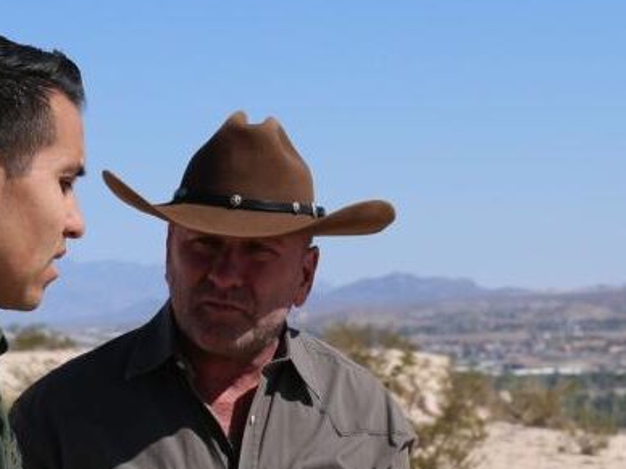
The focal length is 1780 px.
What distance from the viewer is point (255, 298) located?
3144 mm

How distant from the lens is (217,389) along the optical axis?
10.5 feet

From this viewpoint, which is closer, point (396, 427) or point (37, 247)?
point (37, 247)

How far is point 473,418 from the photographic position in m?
12.8

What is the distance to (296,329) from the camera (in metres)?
3.42

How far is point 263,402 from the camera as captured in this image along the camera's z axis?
316 centimetres

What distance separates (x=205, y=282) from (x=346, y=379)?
1.11ft

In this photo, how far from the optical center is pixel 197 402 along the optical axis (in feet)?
10.3

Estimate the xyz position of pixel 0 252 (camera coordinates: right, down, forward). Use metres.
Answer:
(-0.39, 0.02, 2.24)

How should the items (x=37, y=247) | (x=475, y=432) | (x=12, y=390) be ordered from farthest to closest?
(x=12, y=390), (x=475, y=432), (x=37, y=247)

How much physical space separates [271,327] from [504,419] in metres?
17.2

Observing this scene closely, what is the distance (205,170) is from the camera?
325cm

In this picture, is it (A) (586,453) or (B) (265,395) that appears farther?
(A) (586,453)

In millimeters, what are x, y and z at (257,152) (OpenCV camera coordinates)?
(-100, -148, 3232)

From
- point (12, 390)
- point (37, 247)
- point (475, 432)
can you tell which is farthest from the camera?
point (12, 390)

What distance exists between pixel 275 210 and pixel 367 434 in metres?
0.44

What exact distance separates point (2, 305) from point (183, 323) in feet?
2.91

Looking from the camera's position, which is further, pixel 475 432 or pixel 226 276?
pixel 475 432

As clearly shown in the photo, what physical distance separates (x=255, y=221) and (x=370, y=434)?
0.44m

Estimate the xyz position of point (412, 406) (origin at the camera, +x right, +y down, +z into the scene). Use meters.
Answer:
(0.76, 1.33, 13.66)

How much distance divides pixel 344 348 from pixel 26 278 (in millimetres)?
12891

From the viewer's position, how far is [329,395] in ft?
10.6

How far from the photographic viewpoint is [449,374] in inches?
573
